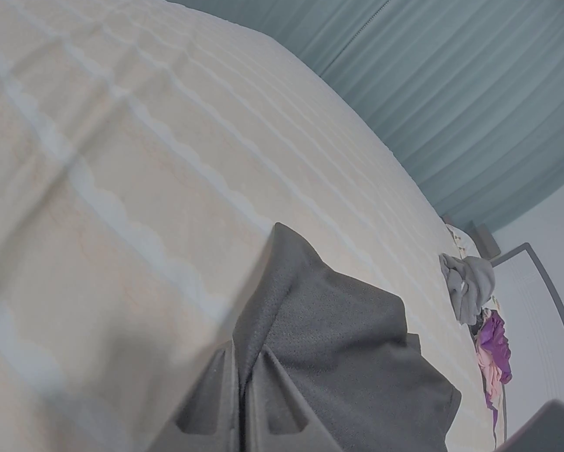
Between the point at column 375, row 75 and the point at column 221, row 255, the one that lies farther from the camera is the point at column 375, row 75.
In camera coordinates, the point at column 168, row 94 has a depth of 18.0 centimeters.
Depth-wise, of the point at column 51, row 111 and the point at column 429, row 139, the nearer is the point at column 51, row 111.
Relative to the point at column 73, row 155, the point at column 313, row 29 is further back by 107.3 centimeters.
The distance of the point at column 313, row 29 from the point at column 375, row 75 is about 48.5 centimeters.
